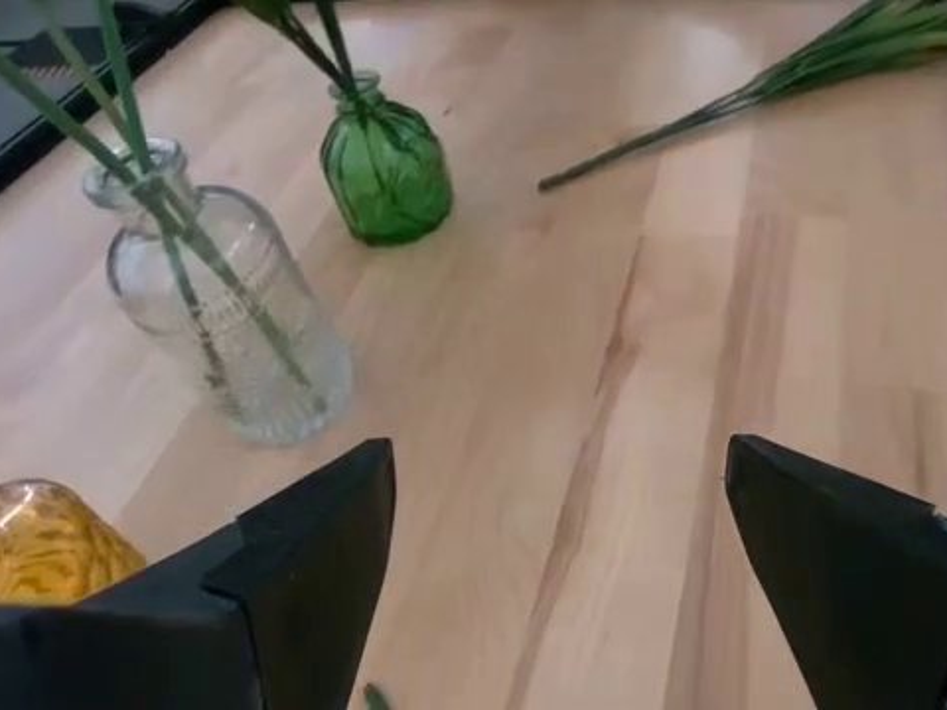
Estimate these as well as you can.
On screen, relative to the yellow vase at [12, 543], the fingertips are higher.
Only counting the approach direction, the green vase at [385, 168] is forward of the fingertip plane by 246 mm.
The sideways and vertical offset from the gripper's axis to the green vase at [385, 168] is 69 mm left and 37 mm up.
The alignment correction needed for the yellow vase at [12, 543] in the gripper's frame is 142 mm left and 50 mm down.
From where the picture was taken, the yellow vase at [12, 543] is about 171 mm away.
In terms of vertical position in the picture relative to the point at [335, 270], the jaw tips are further down.
